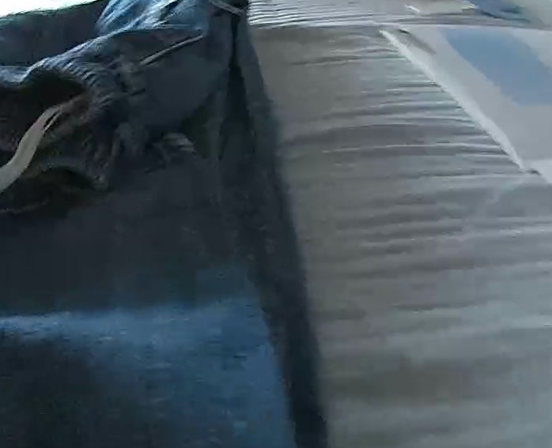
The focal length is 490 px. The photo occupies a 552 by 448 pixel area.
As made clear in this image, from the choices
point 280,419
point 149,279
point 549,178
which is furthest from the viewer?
point 549,178

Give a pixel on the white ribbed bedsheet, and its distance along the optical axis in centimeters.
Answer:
[472, 307], 15.4 centimeters

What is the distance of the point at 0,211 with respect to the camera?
169mm

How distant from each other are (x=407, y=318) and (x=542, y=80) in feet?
0.707

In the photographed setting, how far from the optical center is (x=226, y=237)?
0.156m

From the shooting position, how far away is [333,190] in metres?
0.200

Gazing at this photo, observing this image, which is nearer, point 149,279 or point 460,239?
point 149,279

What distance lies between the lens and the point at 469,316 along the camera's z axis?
0.151 metres

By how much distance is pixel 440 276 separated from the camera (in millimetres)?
164

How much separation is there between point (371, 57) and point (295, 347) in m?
0.224

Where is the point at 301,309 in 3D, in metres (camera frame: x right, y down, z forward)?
(0.008, 0.027, 0.155)

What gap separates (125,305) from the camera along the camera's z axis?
13.8 centimetres

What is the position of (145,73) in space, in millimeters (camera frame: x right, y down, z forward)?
(-50, -64, 189)

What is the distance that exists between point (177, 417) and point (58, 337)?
38 millimetres

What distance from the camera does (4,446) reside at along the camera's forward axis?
94 mm

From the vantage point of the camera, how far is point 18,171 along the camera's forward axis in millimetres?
158

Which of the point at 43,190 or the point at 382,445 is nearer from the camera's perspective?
the point at 382,445

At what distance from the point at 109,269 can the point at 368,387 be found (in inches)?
3.50
